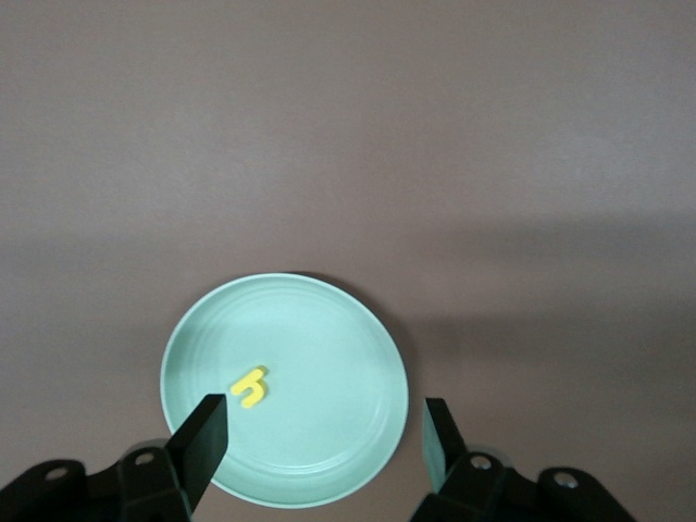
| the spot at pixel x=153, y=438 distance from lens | 37.7 centimeters |
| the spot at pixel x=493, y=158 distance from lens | 32.5 centimeters |
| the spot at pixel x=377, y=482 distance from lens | 37.0 centimeters |
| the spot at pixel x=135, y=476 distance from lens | 10.2 centimeters |
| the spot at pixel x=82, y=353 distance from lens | 36.5 centimeters |
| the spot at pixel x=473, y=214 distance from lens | 33.2 centimeters |
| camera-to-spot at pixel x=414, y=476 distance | 36.7 centimeters |
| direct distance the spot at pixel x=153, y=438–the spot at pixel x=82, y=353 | 9.8 centimeters |
